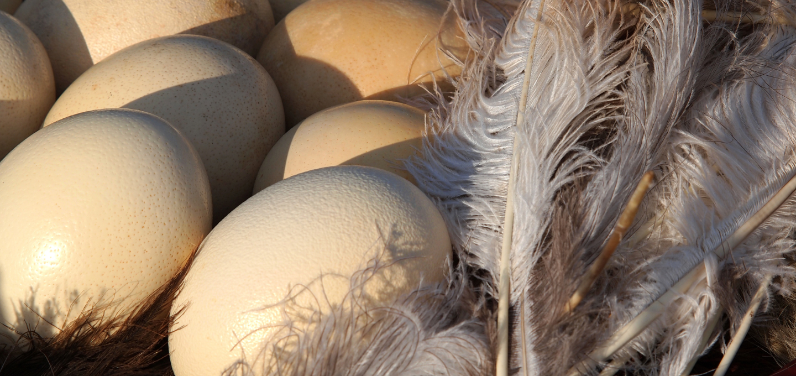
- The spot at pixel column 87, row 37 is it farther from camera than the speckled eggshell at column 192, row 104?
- Yep
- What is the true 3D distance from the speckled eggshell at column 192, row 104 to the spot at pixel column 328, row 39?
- Straight line: 11.3 cm.
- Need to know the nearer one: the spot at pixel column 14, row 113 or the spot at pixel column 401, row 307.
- The spot at pixel column 401, row 307, by the look of it.
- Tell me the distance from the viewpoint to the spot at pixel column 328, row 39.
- I'd estimate 44.8 cm.
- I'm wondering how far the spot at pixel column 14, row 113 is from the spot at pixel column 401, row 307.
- 27.0 cm or so.
